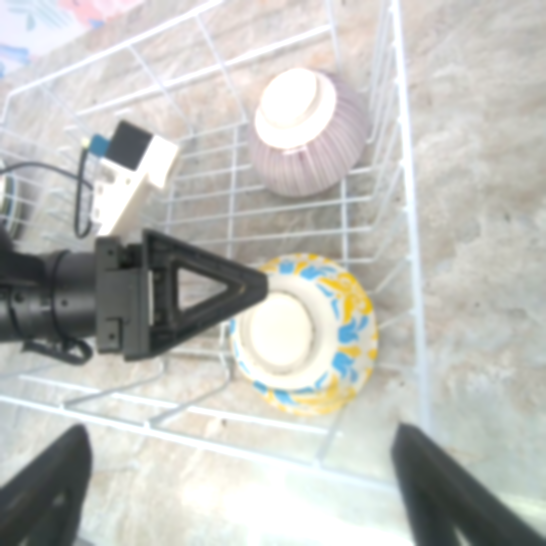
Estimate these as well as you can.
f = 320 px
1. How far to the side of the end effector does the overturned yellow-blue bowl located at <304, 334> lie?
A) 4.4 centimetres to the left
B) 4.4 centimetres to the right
B
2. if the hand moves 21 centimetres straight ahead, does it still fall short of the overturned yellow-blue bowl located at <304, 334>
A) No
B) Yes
A
